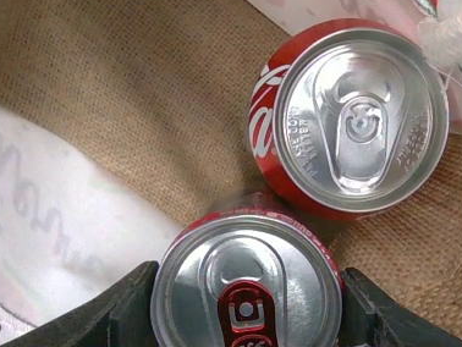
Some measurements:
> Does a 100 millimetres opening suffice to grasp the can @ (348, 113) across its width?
Yes
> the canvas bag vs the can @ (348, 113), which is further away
canvas bag
